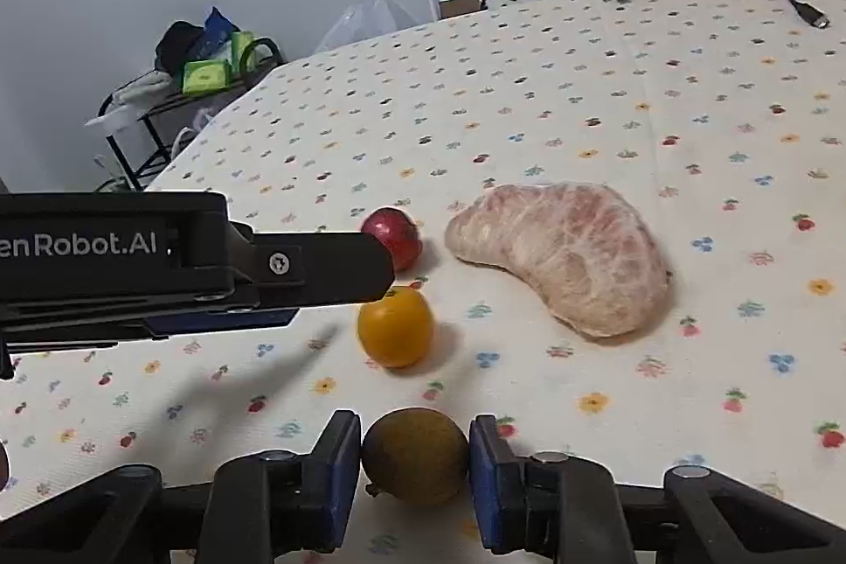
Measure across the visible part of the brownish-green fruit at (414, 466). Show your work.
Real size: about 2.1 cm
Edges: (414, 407), (414, 504)
Apparent size = 504 - 407 = 97 px
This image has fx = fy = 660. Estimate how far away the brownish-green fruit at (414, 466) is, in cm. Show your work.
Distance = focal length * real size / apparent size = 660 * 2.1 / 97 = 14.3 cm
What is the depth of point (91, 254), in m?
0.103
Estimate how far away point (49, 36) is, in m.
1.961
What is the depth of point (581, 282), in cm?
19.2
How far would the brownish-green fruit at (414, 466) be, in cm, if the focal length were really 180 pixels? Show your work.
Distance = focal length * real size / apparent size = 180 * 2.1 / 97 = 3.9 cm
